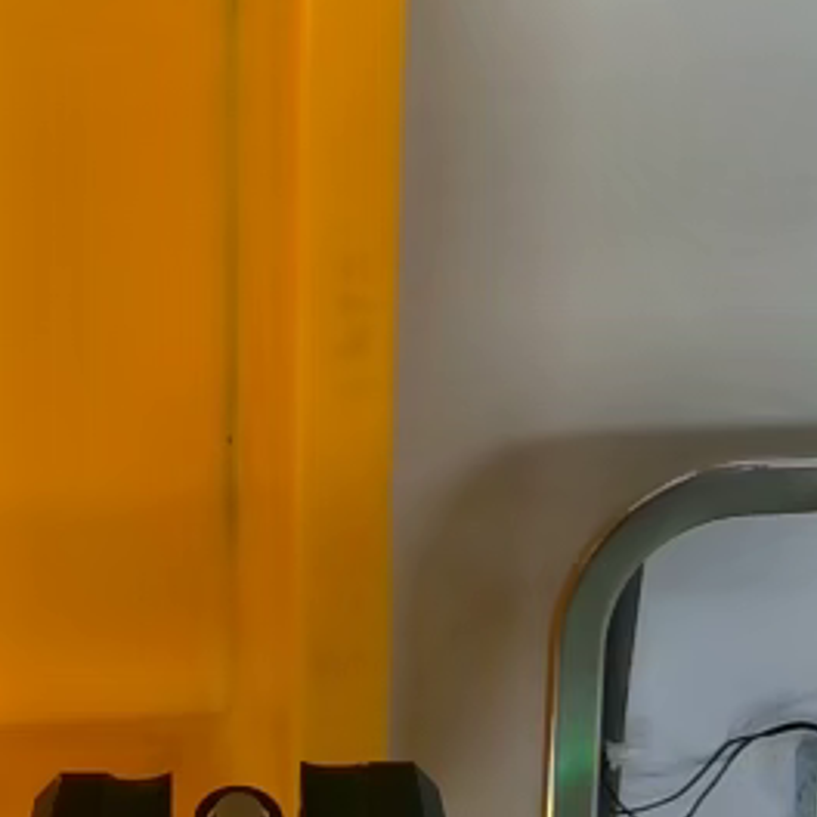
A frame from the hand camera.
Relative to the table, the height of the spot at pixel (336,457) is 68 millimetres.
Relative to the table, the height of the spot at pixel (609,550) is 28 millimetres.
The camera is 246 millimetres above the table.
